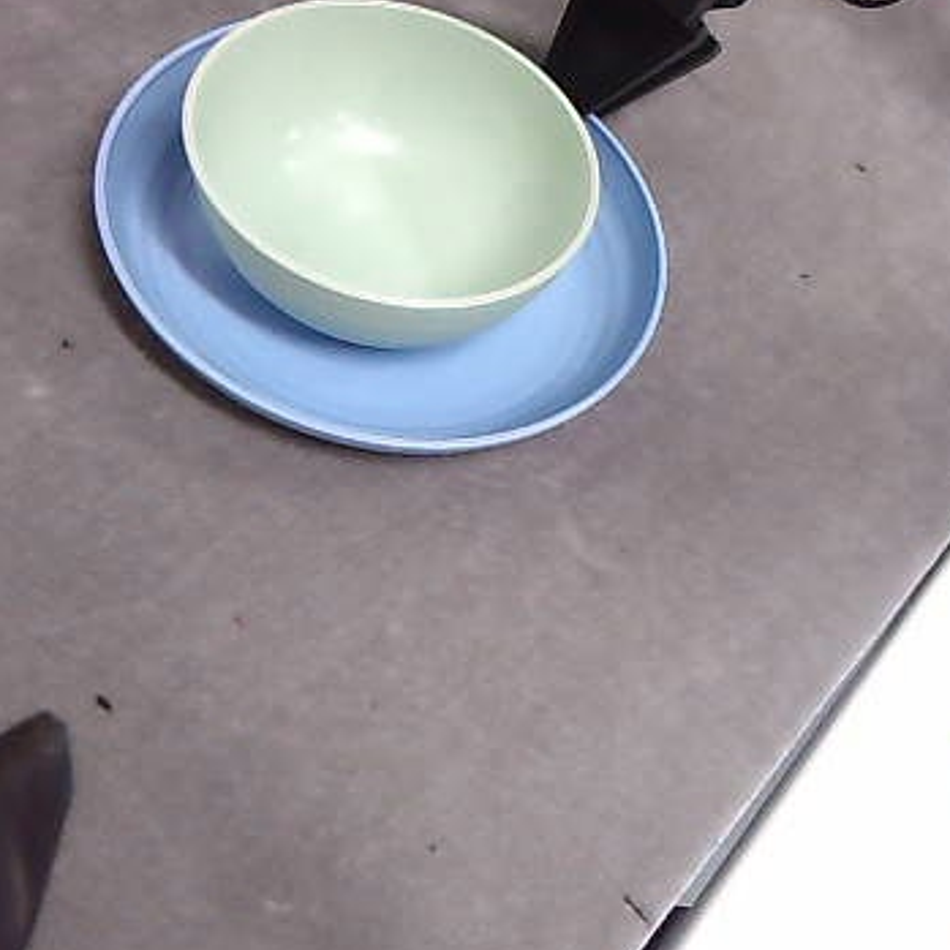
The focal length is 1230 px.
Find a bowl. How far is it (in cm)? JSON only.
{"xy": [393, 170], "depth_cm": 47.1}
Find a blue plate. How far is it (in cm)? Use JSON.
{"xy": [521, 377], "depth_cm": 42.9}
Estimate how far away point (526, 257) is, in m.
0.443
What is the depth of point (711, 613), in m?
0.409
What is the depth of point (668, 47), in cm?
48.9
